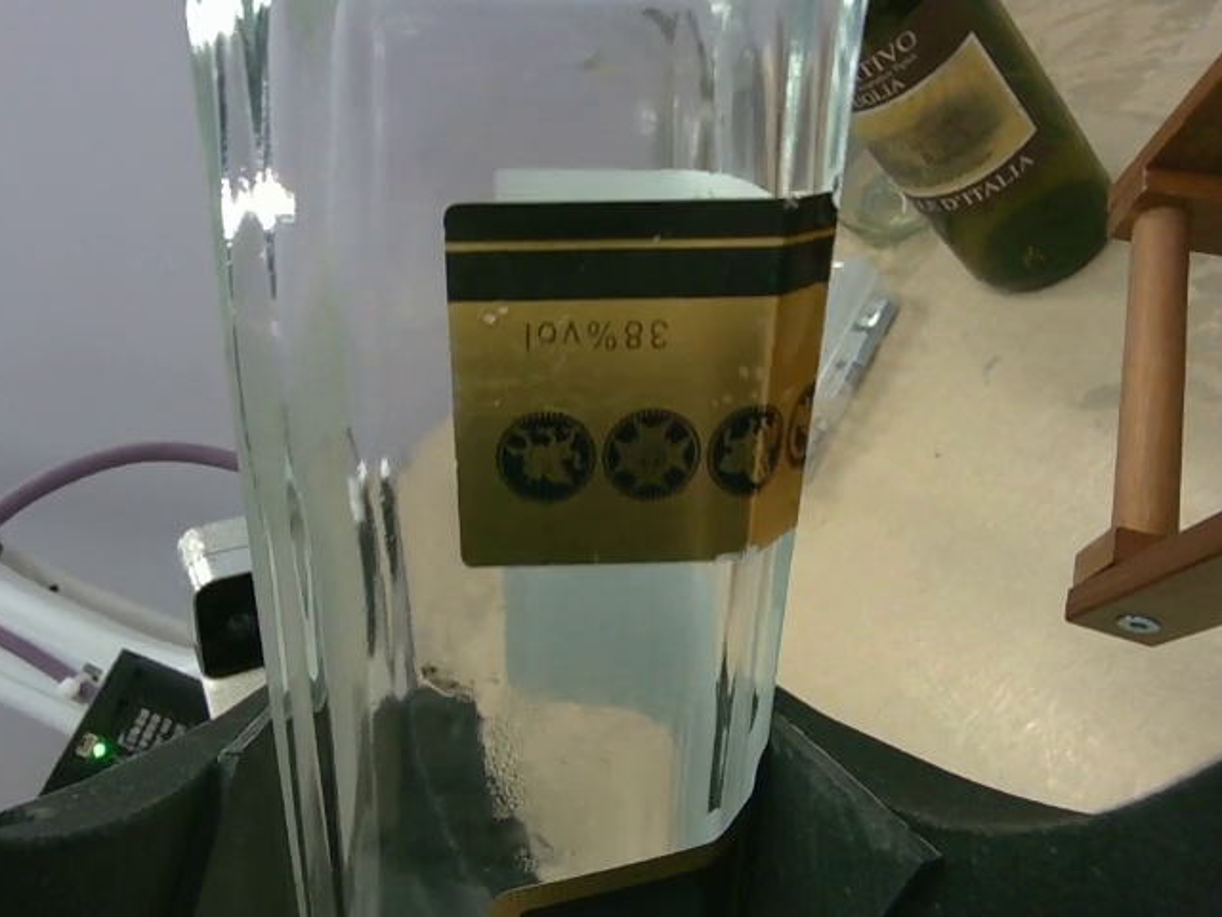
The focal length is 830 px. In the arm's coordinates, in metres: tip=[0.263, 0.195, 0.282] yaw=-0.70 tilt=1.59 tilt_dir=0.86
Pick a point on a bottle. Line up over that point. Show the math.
Bottle: pixel (965, 123)
Where the gripper would land: below the image
Gap right in the image ≈ 0.133 m
Gap up in the image ≈ 0.275 m
Image right, in the arm's axes = (cos(yaw), sin(yaw)) = (cos(-0.70), sin(-0.70)) = (0.765, -0.644)
Image up, in the arm's axes = (-sin(yaw), cos(yaw)) = (0.644, 0.765)
Move = gap right × image right + gap up × image up = 0.133 × (0.765, -0.644) + 0.275 × (0.644, 0.765) = (0.279, 0.125) m
Goal = tip + move = (0.263, 0.195) + (0.279, 0.125) = (0.542, 0.320) m
Length of the move = √(0.279² + 0.125²) = 0.306 m
Lined up already (within 0.02 m)? 0.306 ≥ 0.02, so no
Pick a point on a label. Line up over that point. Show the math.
Label: pixel (638, 306)
Where the gripper would land: below the image
Gap right in the image ≈ 0.071 m
Gap up in the image ≈ -0.025 m, ignoring height (the point only appears above the landing spot because of the viewpoint)
Image right, in the arm's axes = (cos(yaw), sin(yaw)) = (cos(-0.70), sin(-0.70)) = (0.765, -0.644)
Image up, in the arm's axes = (-sin(yaw), cos(yaw)) = (0.644, 0.765)
Move = gap right × image right + gap up × image up = 0.071 × (0.765, -0.644) + (-0.025) × (0.644, 0.765) = (0.038, -0.065) m
Goal = tip + move = (0.263, 0.195) + (0.038, -0.065) = (0.301, 0.130) m
Length of the move = √(0.038² + (-0.065)²) = 0.075 m
Lined up already (within 0.02 m)? 0.075 ≥ 0.02, so no
